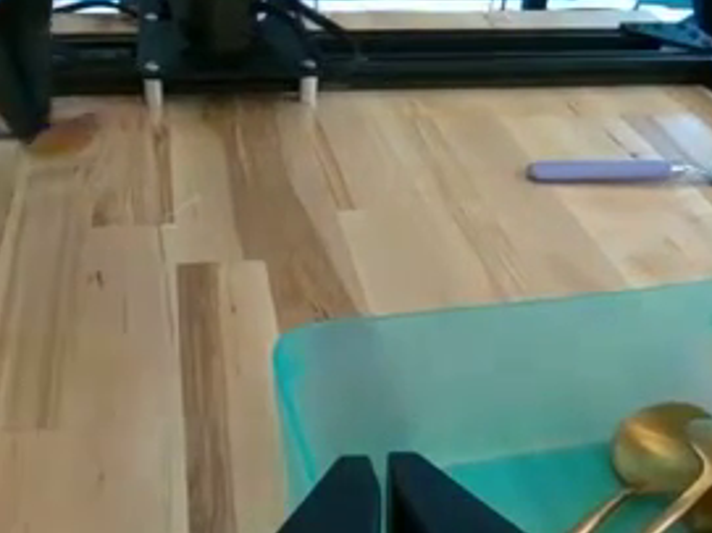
Operator: which of pixel (697, 471) and pixel (11, 379) does the camera see from farther away
A) pixel (697, 471)
B) pixel (11, 379)
Robot: B)
Operator: For this image, determine the depth of pixel (17, 9).
A) 31.6 inches
B) 14.6 inches
Robot: B)
Operator: please estimate depth for pixel (413, 56)
A) 37.6 inches
B) 18.2 inches
C) 26.2 inches
D) 54.0 inches
Robot: C)
Operator: Looking from the camera, how much further away is pixel (361, 192) than pixel (416, 358)?
A) 2.3 inches
B) 15.5 inches
C) 4.4 inches
D) 8.3 inches
Robot: D)
Operator: What distance separates pixel (111, 434) from the camera?
A) 25.6 inches
B) 12.6 inches
C) 6.2 inches
Robot: B)
